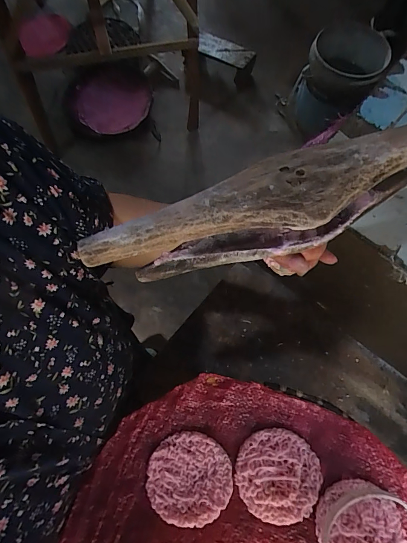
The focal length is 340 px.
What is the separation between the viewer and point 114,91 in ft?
5.34

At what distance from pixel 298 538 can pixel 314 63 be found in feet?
5.39

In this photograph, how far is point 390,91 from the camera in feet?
1.51

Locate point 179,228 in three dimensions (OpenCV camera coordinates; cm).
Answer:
(-1.7, -3.0, 23.9)

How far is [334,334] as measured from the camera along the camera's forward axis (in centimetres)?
57.9

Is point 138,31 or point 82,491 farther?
point 138,31

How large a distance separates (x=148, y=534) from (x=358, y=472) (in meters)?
0.21

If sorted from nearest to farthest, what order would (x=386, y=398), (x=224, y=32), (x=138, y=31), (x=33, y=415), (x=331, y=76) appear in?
(x=33, y=415) → (x=386, y=398) → (x=331, y=76) → (x=138, y=31) → (x=224, y=32)

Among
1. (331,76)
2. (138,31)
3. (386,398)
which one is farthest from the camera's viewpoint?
(138,31)

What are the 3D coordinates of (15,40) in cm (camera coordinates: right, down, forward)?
(-58.5, -71.8, 105.4)

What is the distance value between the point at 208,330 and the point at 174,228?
1.219 feet

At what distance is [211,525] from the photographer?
1.027 feet

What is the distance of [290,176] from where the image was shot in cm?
24.3

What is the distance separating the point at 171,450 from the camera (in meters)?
0.33

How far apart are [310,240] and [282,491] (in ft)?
0.78

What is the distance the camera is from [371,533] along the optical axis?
1.010 feet

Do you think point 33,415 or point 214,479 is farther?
point 214,479

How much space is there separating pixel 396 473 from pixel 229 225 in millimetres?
291

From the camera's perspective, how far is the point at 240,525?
0.31 meters

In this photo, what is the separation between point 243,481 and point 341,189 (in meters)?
0.28

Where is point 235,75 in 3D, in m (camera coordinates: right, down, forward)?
(0.164, -0.997, 1.725)

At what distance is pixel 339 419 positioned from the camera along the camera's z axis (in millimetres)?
339

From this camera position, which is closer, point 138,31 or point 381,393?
point 381,393
